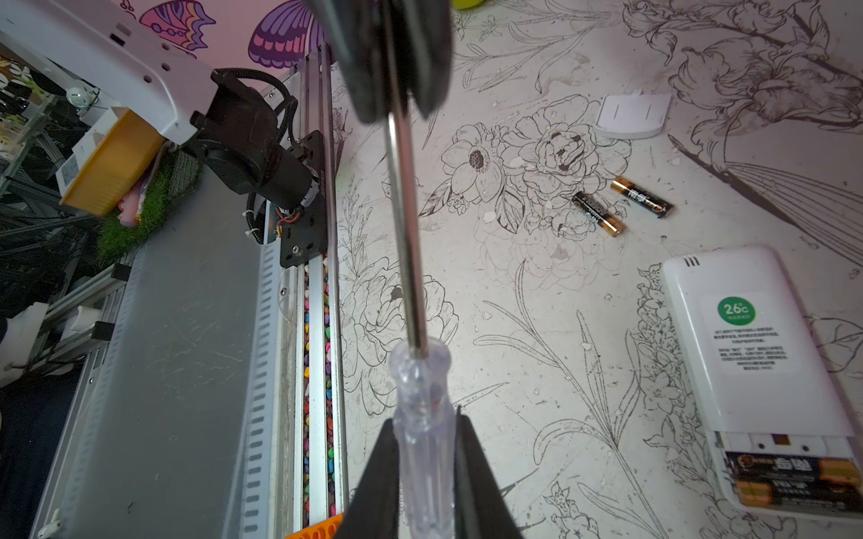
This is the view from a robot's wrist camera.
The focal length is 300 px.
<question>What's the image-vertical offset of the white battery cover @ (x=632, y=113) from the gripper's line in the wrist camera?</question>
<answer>Up by 7.7 cm</answer>
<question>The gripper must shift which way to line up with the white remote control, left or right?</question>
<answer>Right</answer>
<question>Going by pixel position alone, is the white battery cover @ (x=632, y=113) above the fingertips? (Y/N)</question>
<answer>Y</answer>
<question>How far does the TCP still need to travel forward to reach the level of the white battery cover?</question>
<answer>21.6 cm</answer>
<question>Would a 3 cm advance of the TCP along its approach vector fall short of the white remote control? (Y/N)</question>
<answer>Y</answer>
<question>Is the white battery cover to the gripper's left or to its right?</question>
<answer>Right</answer>
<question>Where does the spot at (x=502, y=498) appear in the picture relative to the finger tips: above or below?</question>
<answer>Below</answer>
